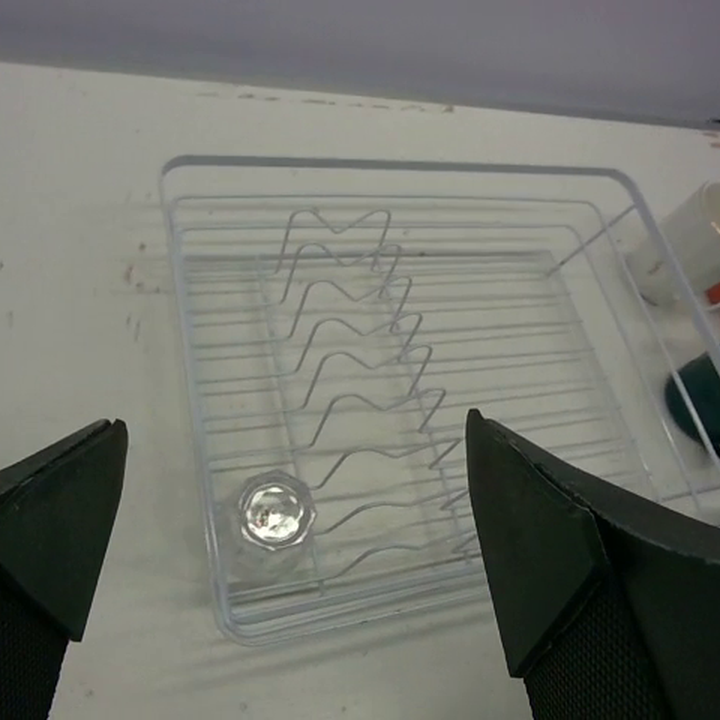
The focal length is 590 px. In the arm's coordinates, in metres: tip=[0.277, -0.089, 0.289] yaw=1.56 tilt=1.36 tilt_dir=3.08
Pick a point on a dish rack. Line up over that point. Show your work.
Dish rack: pixel (365, 300)
Spot straight below the gripper: (206, 603)
Offset right in the picture ≈ 0.115 m
Offset up in the picture ≈ 0.253 m
Picture right, in the arm's axes = (cos(yaw), sin(yaw)) = (cos(1.56), sin(1.56)) = (0.011, 1.000)
Picture up, in the arm's axes = (-sin(yaw), cos(yaw)) = (-1.000, 0.011)
Move = offset right × picture right + offset up × picture up = 0.115 × (0.011, 1.000) + 0.253 × (-1.000, 0.011) = (-0.252, 0.118) m
New position = tip + move = (0.277, -0.089) + (-0.252, 0.118) = (0.025, 0.029) m
Distance to move = √((-0.252)² + 0.118²) = 0.278 m
Lined up to begin with (within 0.02 m)? 0.278 ≥ 0.02, so no
